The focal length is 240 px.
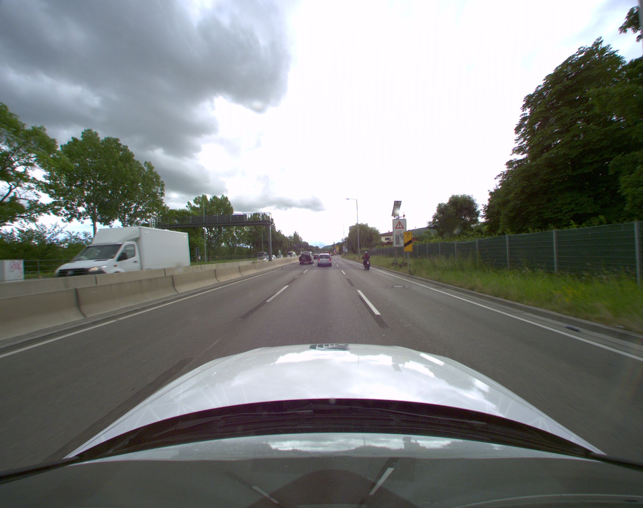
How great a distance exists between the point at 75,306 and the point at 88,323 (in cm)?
73

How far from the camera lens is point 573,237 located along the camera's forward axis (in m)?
8.80

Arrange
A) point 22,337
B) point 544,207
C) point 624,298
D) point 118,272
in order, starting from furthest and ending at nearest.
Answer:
point 544,207, point 118,272, point 624,298, point 22,337

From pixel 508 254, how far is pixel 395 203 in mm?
11341

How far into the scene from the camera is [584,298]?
575 centimetres

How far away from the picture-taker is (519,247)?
10.5 metres

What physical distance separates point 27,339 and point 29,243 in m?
33.9

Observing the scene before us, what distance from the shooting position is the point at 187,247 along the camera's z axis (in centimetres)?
1651

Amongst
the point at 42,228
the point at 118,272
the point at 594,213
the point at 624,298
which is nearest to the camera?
the point at 624,298

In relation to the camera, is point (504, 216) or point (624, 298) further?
point (504, 216)

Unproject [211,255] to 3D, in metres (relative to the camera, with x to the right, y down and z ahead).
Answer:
(-29.98, 0.77, 62.85)

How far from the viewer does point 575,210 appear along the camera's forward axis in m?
14.2

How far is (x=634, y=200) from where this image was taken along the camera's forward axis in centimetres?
887

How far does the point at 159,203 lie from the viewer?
38.3m

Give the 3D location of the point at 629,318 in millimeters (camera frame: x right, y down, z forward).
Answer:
(5487, 1182, 4344)

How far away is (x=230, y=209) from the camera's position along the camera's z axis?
6304 centimetres

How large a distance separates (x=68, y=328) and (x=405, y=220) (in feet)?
70.1

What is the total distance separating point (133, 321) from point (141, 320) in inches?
6.6

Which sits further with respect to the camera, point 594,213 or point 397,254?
point 397,254

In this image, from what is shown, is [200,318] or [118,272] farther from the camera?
[118,272]

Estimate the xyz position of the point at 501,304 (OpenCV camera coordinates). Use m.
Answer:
(5.01, 1.48, 6.88)

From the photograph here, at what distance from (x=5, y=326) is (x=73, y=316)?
1.12 meters

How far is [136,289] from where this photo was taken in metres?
7.56
